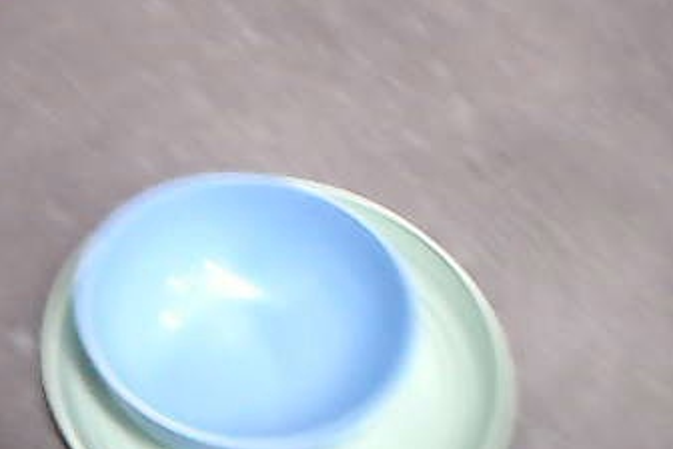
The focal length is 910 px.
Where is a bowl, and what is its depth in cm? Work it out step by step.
Location: (243, 309)
Opposite edges: (73, 314), (413, 314)
Size in the image = 413 - 73 = 340 px
True size ≈ 14.5 cm
Depth = focal length * true size / size in the image = 910 * 14.5 / 340 = 38.8 cm
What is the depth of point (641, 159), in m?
0.542
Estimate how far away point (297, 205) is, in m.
0.422
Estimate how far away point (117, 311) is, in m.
0.392
